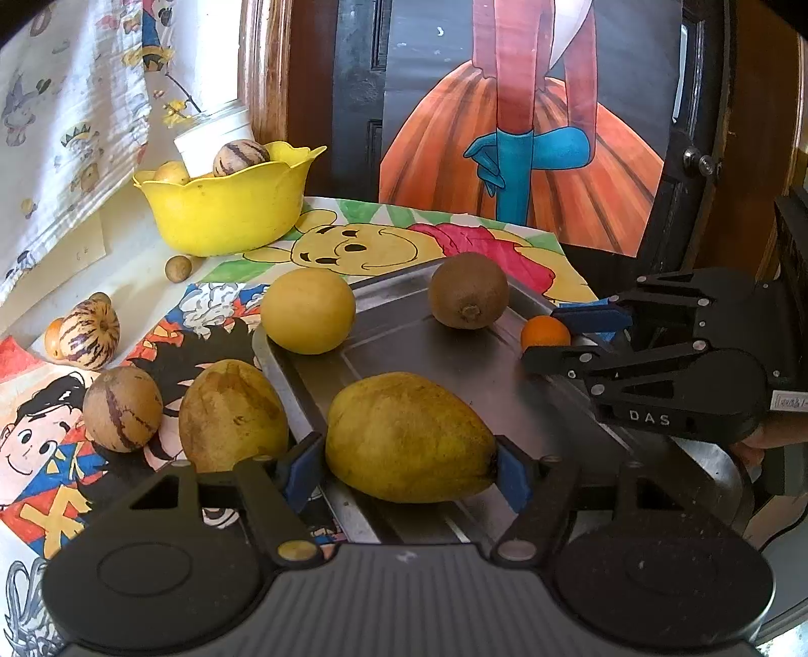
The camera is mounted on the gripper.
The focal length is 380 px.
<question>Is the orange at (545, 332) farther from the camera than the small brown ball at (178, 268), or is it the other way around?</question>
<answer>The small brown ball is further.</answer>
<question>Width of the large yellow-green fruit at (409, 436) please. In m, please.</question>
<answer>It measures about 0.066 meters.</answer>
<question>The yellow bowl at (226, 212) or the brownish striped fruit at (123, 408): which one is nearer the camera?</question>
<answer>The brownish striped fruit is in front.</answer>
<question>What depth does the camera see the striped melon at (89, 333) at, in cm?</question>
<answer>I'd say 18.6 centimeters.</answer>
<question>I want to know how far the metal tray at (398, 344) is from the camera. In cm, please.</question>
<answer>Maybe 25.4 centimeters.</answer>
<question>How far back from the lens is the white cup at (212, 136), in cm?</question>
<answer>Roughly 27.7 centimeters from the viewpoint.</answer>
